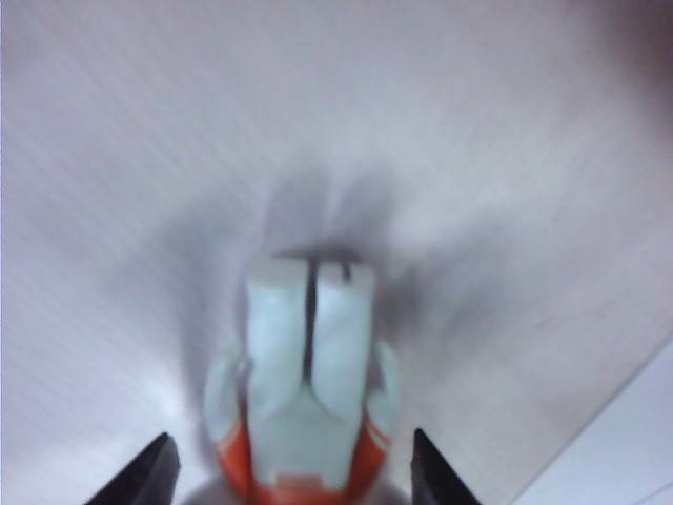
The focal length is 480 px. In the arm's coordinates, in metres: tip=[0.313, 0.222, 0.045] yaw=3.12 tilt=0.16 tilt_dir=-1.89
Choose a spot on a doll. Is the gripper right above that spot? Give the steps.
Doll: at (310, 358)
Where the gripper would land: (297, 437)
Offset right in the image ≈ 0.003 m
Offset up in the image ≈ 0.016 m
Image right, in the arm's axes = (cos(yaw), sin(yaw)) = (cos(3.12), sin(3.12)) = (-1.000, 0.022)
Image up, in the arm's axes = (-sin(yaw), cos(yaw)) = (-0.022, -1.000)
Move = offset right · image right + offset up · image up = 0.003 · (-1.000, 0.022) + 0.016 · (-0.022, -1.000) = (-0.003, -0.016) m
Target = tip + move = (0.313, 0.222) + (-0.003, -0.016) = (0.310, 0.206) m
Distance to move = √((-0.003)² + (-0.016)²) = 0.016 m
Lined up (within 0.02 m)? 0.016 < 0.02, so yes
